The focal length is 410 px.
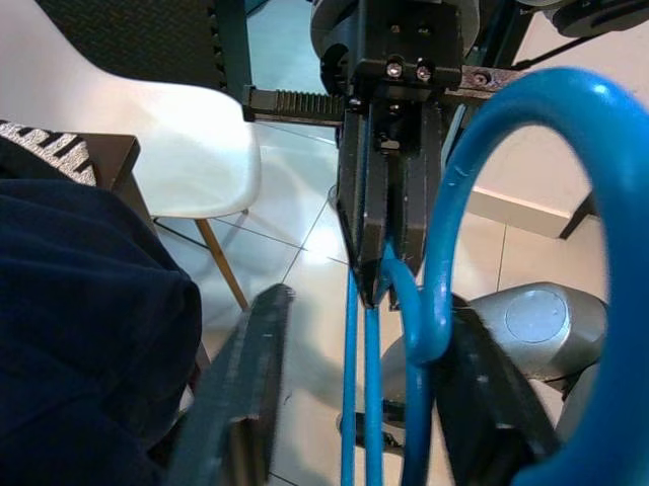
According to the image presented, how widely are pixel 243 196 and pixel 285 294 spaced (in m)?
0.738

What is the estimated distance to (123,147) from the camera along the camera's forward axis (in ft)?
1.264

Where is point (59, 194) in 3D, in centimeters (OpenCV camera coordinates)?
(-18.4, -3.2, 28.2)

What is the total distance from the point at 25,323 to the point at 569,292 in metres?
0.392

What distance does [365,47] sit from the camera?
0.440 feet

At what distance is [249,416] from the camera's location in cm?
6.5

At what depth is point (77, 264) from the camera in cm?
24.1

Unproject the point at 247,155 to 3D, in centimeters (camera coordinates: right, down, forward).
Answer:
(-17.1, -18.3, 87.5)

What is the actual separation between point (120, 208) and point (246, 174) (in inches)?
20.75

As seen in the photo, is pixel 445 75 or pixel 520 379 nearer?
pixel 520 379

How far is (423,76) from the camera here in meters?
0.136

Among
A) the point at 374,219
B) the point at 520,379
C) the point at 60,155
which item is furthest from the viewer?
the point at 60,155

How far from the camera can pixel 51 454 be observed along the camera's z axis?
0.595ft

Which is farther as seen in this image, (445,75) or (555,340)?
(555,340)

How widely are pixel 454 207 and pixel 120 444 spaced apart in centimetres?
22.0

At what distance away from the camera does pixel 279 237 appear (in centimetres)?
120.8

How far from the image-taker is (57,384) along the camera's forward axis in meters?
0.201

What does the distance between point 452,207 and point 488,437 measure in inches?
1.53

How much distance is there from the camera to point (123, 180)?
0.371m

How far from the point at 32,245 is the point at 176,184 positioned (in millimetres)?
612

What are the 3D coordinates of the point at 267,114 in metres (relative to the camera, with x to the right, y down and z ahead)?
(-0.024, -0.050, 0.164)

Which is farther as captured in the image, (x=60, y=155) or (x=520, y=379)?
(x=60, y=155)

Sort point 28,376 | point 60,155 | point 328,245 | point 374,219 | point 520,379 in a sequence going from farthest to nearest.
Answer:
point 328,245 > point 60,155 > point 28,376 > point 374,219 > point 520,379
